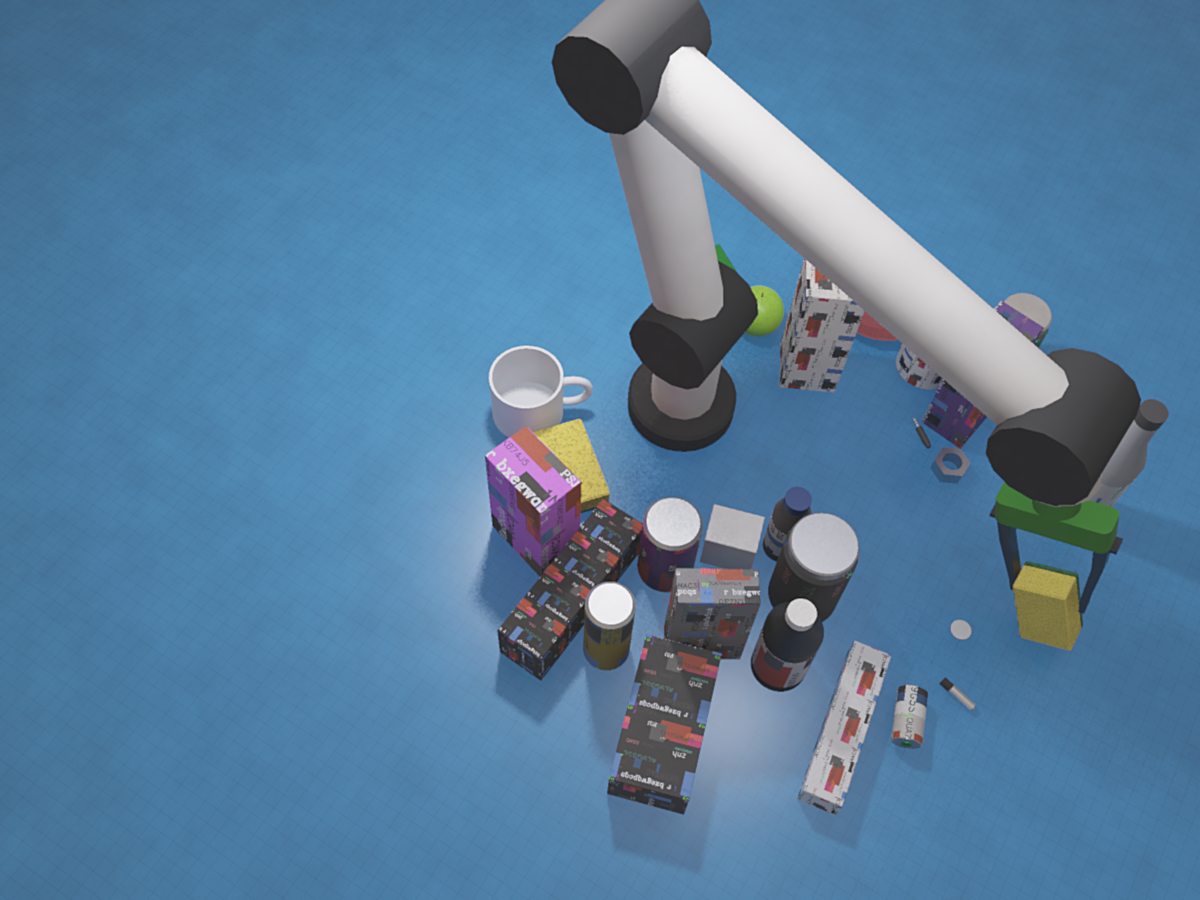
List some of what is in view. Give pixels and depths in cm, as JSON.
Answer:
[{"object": "sponge", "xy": [1048, 605], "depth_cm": 132.2}, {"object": "coin", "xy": [960, 629], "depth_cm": 140.4}]

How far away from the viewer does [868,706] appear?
1.317 metres

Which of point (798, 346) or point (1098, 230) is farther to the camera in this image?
point (1098, 230)

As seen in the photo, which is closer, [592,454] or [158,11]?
[592,454]

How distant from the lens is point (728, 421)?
1503 mm

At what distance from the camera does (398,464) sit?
1.493 m

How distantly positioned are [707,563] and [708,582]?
18.8 centimetres

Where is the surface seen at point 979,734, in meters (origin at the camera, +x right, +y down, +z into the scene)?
(0.420, 0.315, 1.345)

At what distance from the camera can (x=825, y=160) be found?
1.764 m

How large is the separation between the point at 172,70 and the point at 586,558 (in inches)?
40.69

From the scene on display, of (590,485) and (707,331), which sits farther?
(590,485)

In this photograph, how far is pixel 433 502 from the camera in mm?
1468

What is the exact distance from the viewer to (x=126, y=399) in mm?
1528

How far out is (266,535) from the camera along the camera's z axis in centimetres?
144.0

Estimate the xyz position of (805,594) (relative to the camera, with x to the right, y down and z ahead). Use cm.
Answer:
(22.4, 15.7, 132.3)

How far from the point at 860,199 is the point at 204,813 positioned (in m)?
0.911

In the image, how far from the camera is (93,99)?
1.781 m

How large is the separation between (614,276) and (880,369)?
37.5 centimetres
